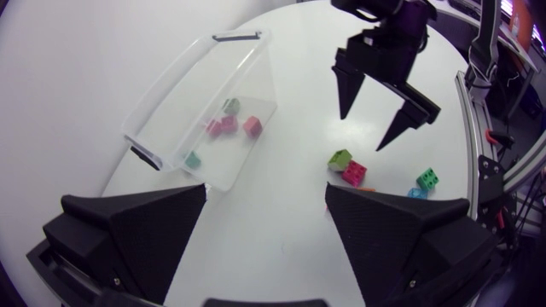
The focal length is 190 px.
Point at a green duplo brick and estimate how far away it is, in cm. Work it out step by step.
Position in the image: (338, 163)
Opposite edges: (332, 170), (347, 151)
Size in pixels = √((347 - 332)² + (170 - 151)²) = 24 px
Real size ≈ 4.0 cm
Distance from the camera = focal length · real size / size in pixels = 190 · 4.0 / 24 = 31.7 cm
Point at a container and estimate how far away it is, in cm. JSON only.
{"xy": [218, 72], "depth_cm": 43.8}
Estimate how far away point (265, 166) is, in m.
0.36
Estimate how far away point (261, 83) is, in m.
0.34
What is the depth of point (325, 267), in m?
0.24
